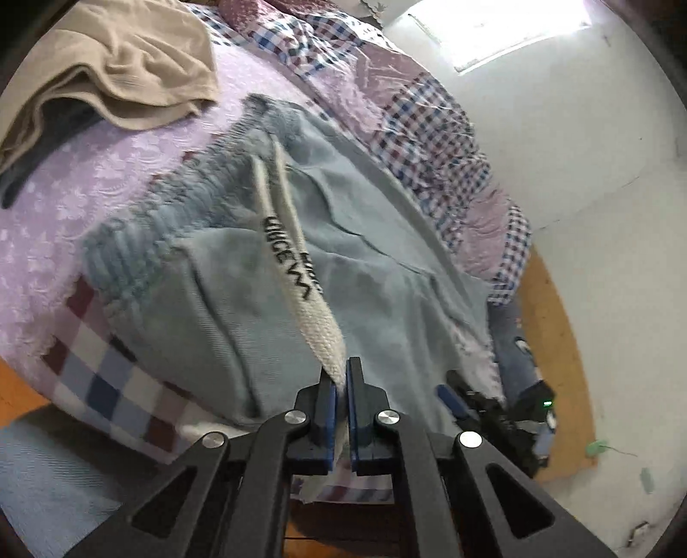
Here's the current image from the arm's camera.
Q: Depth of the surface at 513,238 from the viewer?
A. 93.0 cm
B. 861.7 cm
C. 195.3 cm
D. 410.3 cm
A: A. 93.0 cm
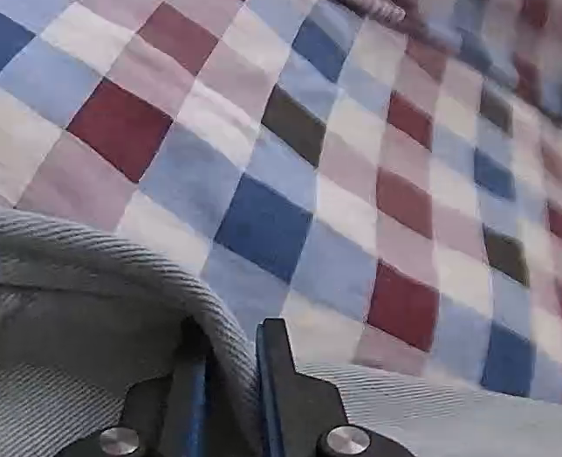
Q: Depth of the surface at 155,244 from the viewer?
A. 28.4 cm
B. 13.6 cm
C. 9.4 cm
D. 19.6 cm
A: B. 13.6 cm
